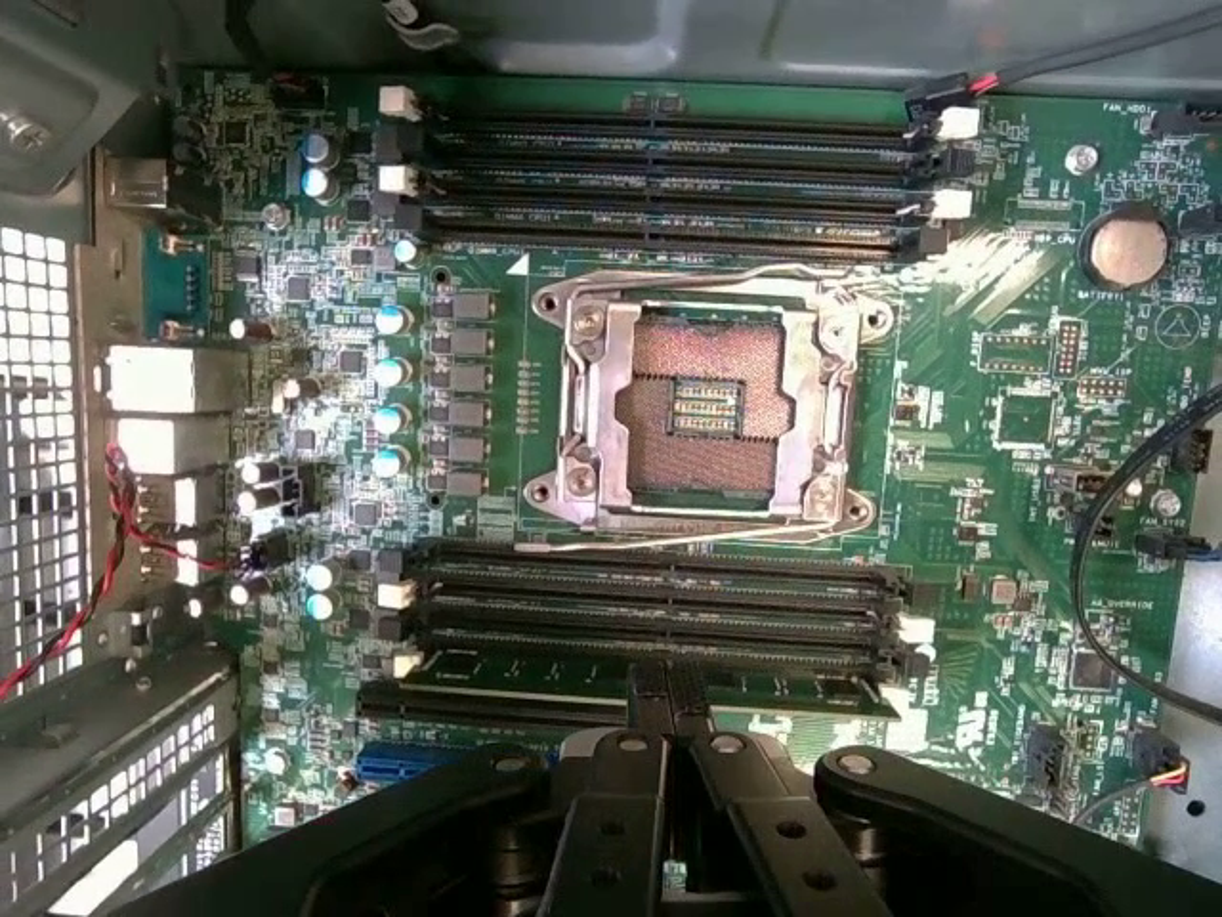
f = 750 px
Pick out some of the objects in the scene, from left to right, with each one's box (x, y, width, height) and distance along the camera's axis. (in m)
1. green motherboard: [145, 71, 1077, 771], 0.210 m
2. black RAM slot: [355, 682, 271, 48], 0.226 m
3. blue expansion slot: [355, 741, 109, 42], 0.230 m
4. black RAM slot: [416, 539, 491, 57], 0.222 m
5. black RAM slot: [416, 600, 464, 48], 0.225 m
6. black RAM slot: [418, 629, 460, 49], 0.225 m
7. black RAM slot: [420, 189, 504, 38], 0.211 m
8. black RAM slot: [424, 134, 515, 40], 0.211 m
9. black RAM slot: [426, 111, 506, 40], 0.203 m
10. black RAM slot: [428, 168, 500, 42], 0.211 m
11. black RAM slot: [430, 206, 486, 44], 0.215 m
12. silver CPU socket: [525, 264, 369, 277], 0.218 m
13. black cable: [989, 6, 233, 84], 0.169 m

